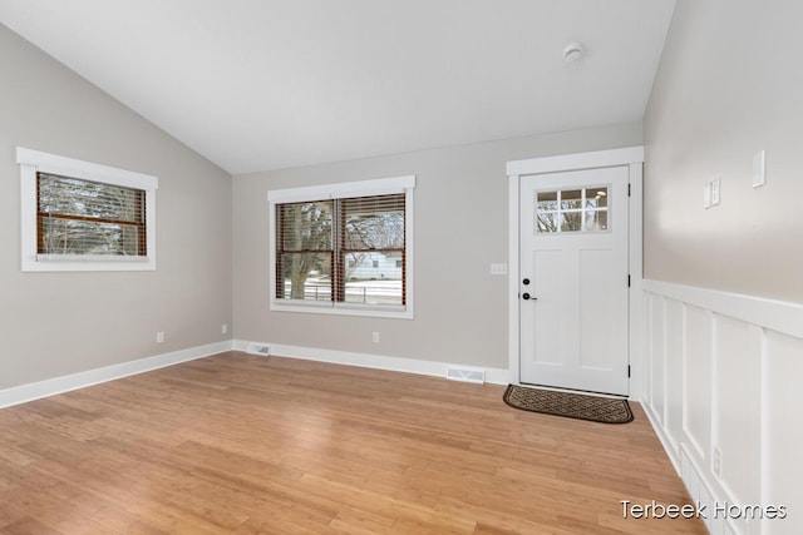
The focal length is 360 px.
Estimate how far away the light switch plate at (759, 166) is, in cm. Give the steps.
Edges: (760, 150), (758, 187)
Actual size ≈ 12.7 cm
Apparent size = √((760 − 758)² + (187 − 150)²) = 37 px
Distance from the camera = focal length × actual size ÷ apparent size = 360 × 12.7 ÷ 37 = 123.6 cm
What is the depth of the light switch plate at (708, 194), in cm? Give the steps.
Edges: (708, 182), (707, 208)
Actual size ≈ 12.4 cm
Apparent size = √((708 − 707)² + (208 − 182)²) = 26 px
Distance from the camera = focal length × actual size ÷ apparent size = 360 × 12.4 ÷ 26 = 171.7 cm
